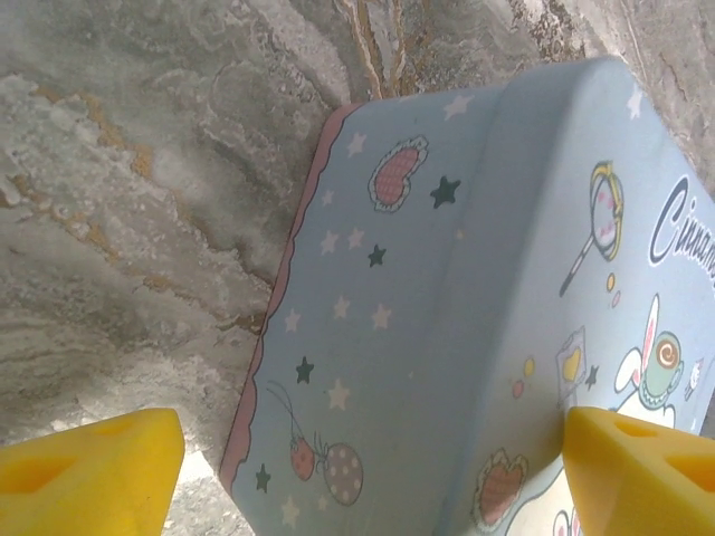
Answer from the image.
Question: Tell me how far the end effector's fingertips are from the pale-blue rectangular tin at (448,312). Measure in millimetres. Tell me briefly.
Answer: About 35 mm straight-line.

